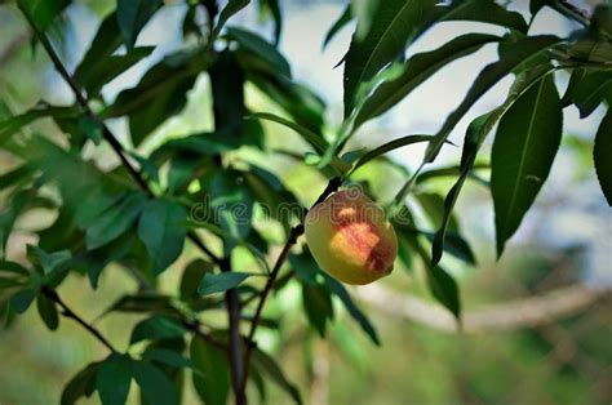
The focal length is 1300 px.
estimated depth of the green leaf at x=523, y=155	78.9 cm
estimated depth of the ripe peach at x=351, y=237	68.8 cm
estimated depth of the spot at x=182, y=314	90.6 cm
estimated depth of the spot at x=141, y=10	78.9 cm
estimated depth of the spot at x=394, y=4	70.2 cm
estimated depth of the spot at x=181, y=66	92.8 cm
